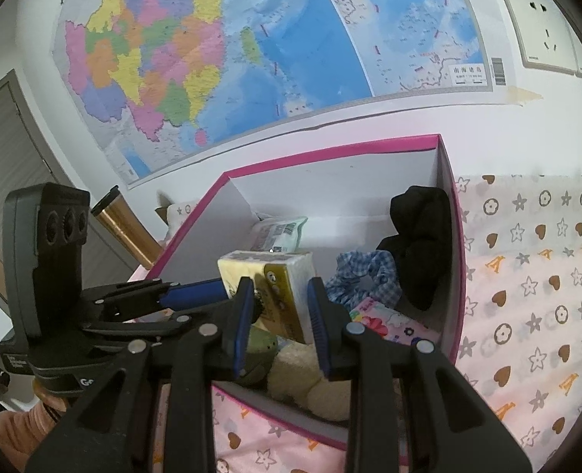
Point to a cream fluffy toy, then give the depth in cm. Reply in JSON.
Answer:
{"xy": [300, 372], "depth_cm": 15.4}

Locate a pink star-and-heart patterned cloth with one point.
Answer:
[527,291]

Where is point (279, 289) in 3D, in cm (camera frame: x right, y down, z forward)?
(-0.6, 2.9, 12.7)

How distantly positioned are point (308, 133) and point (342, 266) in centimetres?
16.6

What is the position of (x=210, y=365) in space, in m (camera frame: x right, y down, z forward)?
(-0.025, 0.042, 0.066)

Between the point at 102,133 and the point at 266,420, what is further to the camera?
the point at 102,133

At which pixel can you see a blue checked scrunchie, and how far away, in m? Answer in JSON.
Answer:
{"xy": [365, 276], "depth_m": 0.202}

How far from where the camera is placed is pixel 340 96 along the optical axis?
0.709 feet

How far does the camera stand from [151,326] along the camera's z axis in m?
0.099

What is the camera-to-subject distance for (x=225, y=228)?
34.0 centimetres

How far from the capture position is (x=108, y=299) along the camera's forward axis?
13.2 centimetres

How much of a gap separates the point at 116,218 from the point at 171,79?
0.301 meters

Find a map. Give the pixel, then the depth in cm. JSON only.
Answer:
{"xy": [250, 61], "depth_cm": 21.6}

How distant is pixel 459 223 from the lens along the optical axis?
11.5 cm

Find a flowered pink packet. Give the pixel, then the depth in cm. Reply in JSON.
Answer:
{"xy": [385, 322], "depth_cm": 15.7}

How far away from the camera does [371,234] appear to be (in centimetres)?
27.3

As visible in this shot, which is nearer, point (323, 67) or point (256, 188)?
point (323, 67)

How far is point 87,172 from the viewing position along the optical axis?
802 mm

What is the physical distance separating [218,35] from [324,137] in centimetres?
18.6

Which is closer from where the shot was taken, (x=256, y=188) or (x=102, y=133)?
(x=256, y=188)

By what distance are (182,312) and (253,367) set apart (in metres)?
0.090

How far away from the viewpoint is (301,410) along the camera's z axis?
0.477 feet
